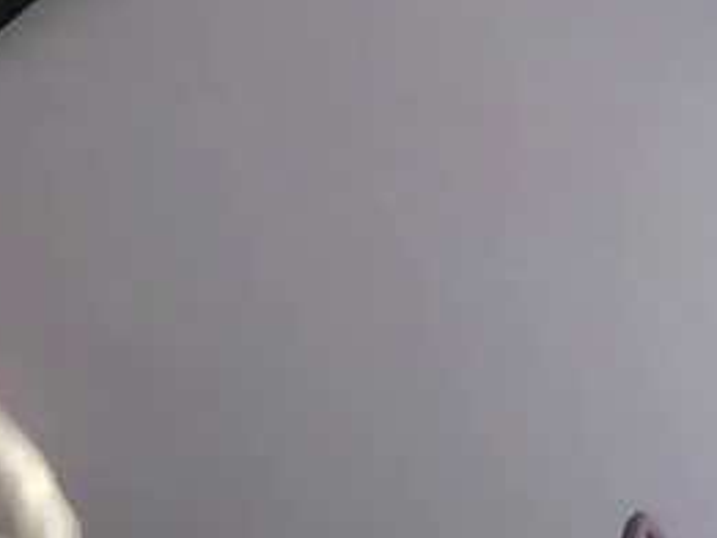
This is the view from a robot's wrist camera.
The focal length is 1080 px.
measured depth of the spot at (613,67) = 79.2 cm
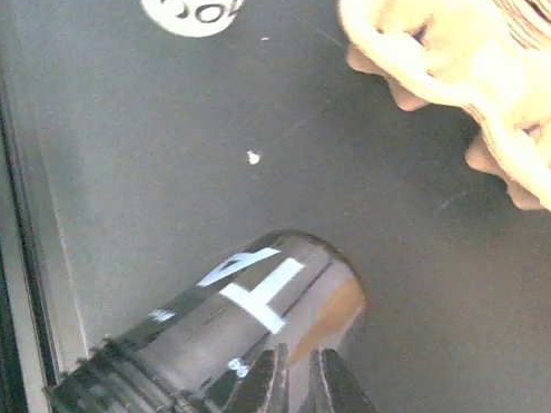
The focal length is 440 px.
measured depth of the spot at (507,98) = 26.5 cm
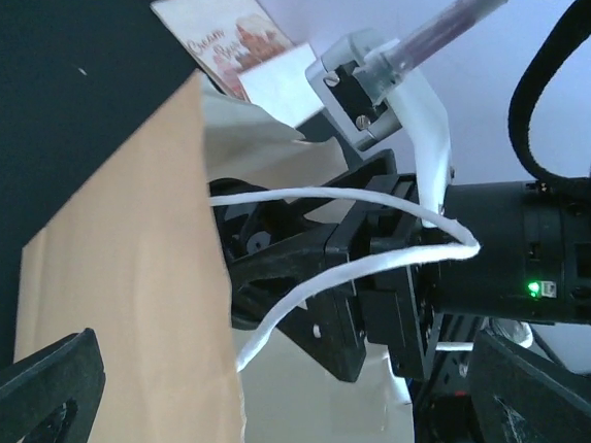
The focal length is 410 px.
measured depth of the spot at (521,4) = 52.5 cm
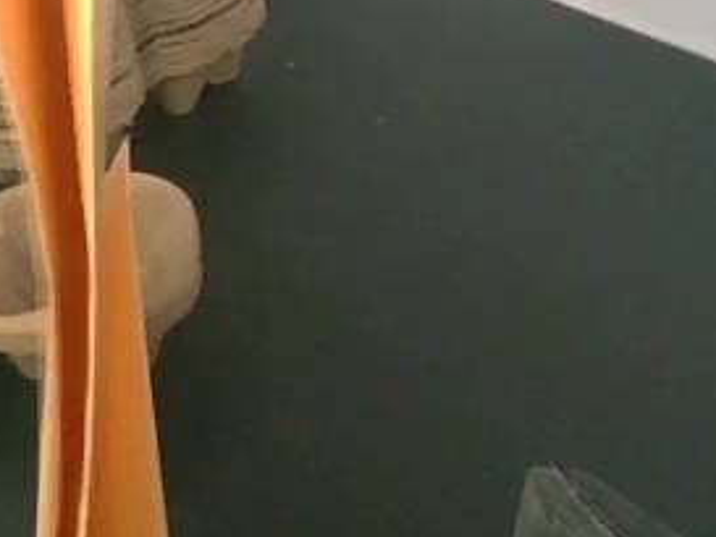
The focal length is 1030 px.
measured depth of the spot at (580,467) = 41.7 cm
